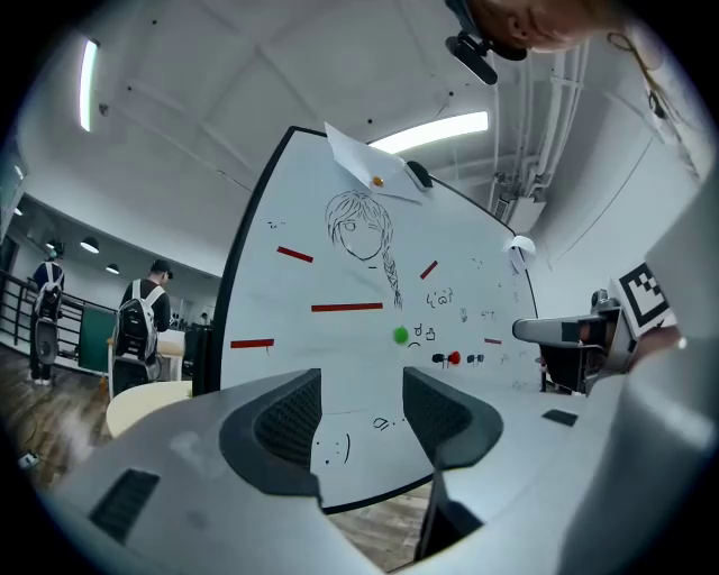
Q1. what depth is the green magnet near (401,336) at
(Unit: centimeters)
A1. Around 30.9 cm

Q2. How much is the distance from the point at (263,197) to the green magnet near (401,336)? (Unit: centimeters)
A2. Around 38.2 cm

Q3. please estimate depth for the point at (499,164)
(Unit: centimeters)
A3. Around 179.2 cm

